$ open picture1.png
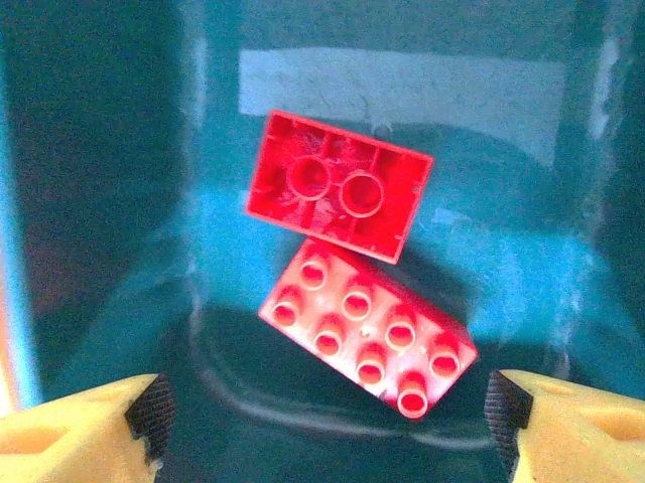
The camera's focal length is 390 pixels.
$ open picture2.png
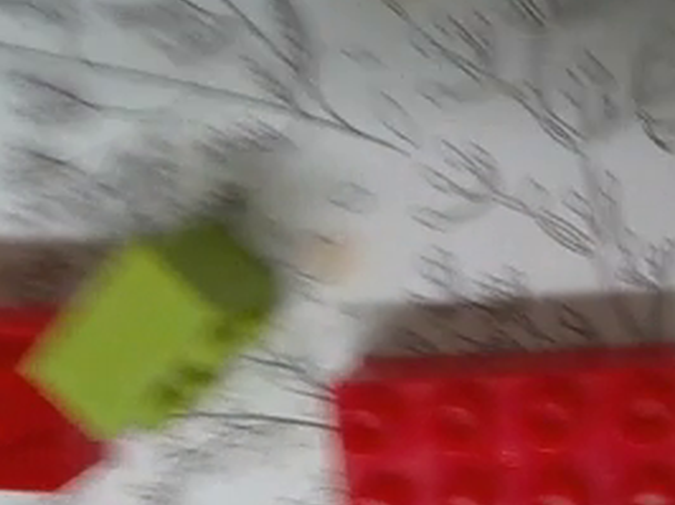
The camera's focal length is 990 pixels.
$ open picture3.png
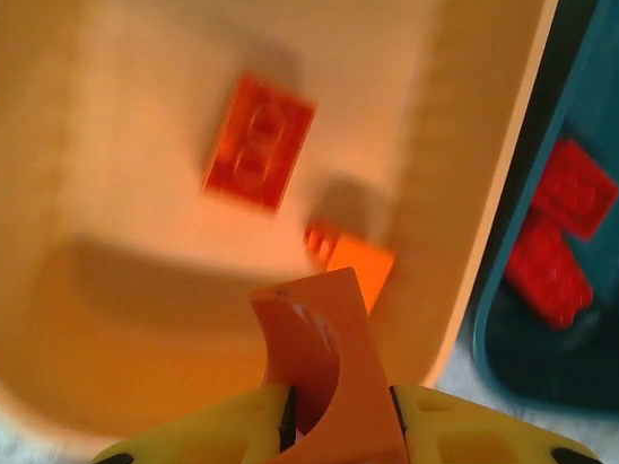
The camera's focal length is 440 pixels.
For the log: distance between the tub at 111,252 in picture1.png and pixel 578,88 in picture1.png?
Around 14.6 cm.
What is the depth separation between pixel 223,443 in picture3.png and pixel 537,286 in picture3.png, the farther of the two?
It's 16.1 cm farther away.
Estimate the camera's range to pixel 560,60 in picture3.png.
16.3 cm from the camera.
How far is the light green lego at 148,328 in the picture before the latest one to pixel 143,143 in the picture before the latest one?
Best guess: 4.5 cm.
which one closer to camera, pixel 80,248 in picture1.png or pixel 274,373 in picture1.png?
Pixel 80,248 in picture1.png is the nearer one.
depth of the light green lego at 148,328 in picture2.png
The depth is 17.2 cm.
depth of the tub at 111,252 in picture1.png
Somewhere near 11.3 cm.
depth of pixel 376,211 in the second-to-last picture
The camera is 18.9 cm from pixel 376,211 in the second-to-last picture.
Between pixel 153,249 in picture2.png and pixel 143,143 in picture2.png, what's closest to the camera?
Pixel 153,249 in picture2.png, by the look of it.
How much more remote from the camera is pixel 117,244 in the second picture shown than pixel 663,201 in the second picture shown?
Roughly 3.3 cm farther from the camera.
